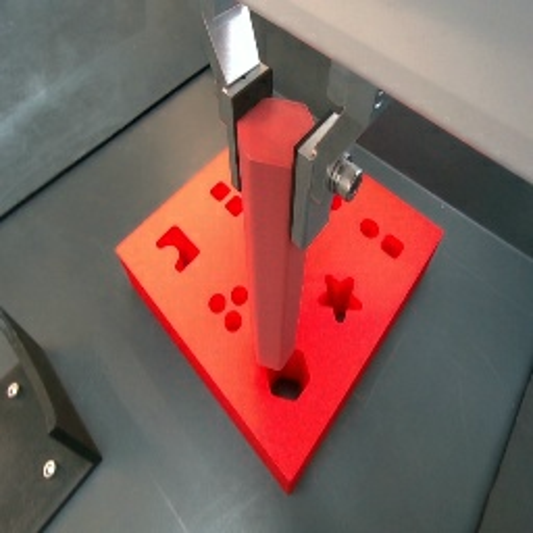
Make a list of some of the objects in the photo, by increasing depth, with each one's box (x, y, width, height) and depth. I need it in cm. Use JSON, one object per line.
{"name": "black plastic part", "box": [0, 308, 100, 225], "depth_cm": 27.4}
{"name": "red board with holes", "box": [117, 154, 324, 337], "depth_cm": 34.4}

